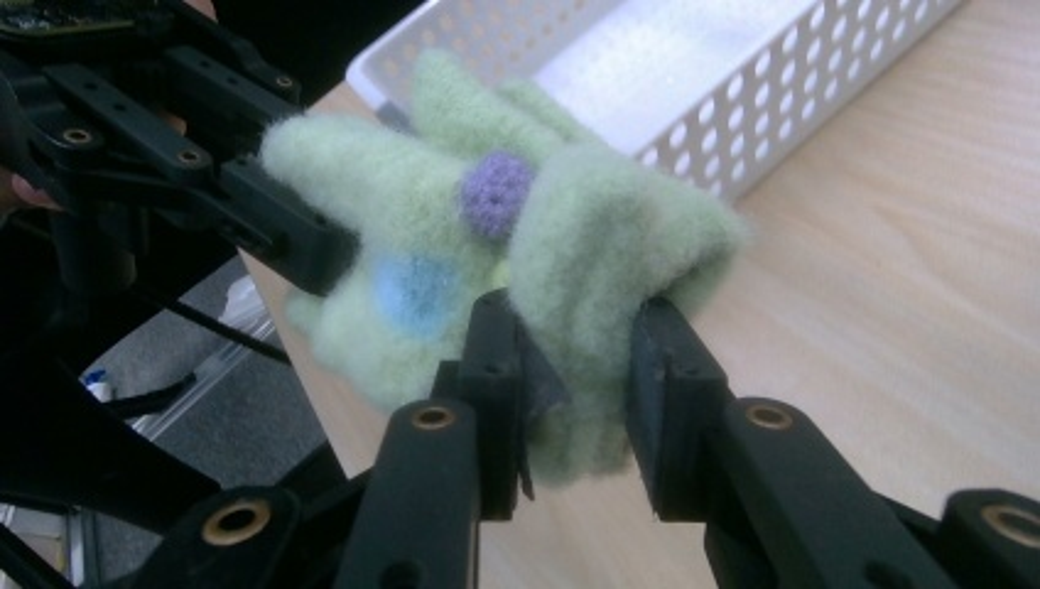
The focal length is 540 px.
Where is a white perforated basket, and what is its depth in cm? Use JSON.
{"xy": [746, 104], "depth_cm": 21.4}
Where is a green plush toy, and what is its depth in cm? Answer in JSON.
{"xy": [489, 202], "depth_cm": 9.4}
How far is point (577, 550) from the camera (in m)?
0.207
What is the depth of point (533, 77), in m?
0.385
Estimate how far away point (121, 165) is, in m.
0.125
